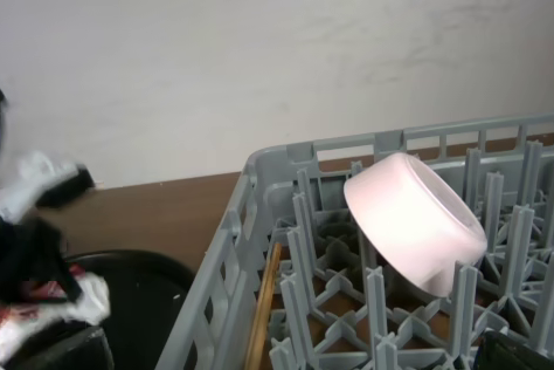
1. Estimate how much forward motion is left before the fingertips draw even with the wooden chopstick located at column 262, row 328. A rough figure will do.
158 mm
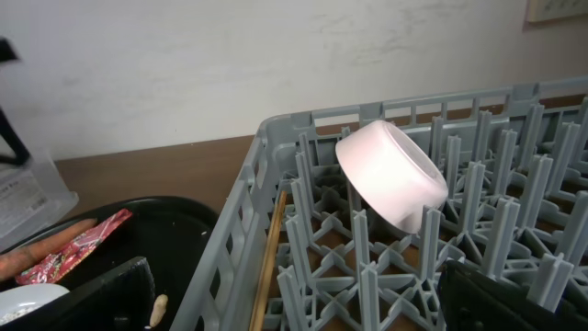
2. Estimate how much forward motion is left before the fingertips draw even with the wooden chopstick located at column 271, row 257. A rough figure will do.
159 mm
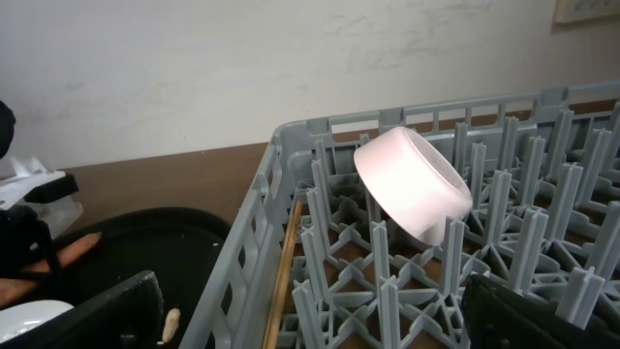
3. Estimate how much forward motion is left before the fingertips draw even with the white bowl located at column 417, row 184. A rough figure will do.
157 mm
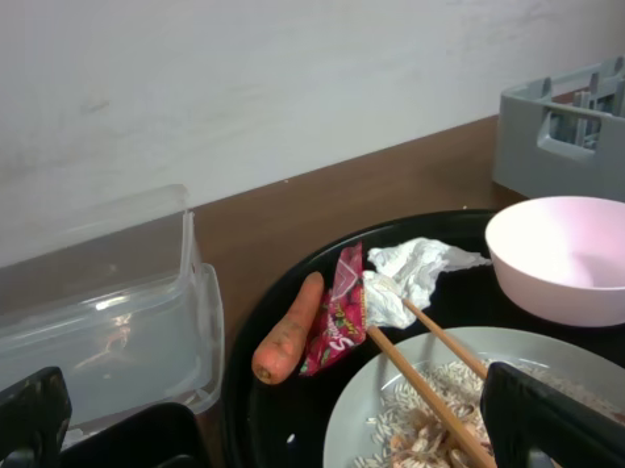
4. Estimate how much forward motion is left before the fingertips draw even with the carrot located at column 288, row 327. A rough figure will do.
188 mm
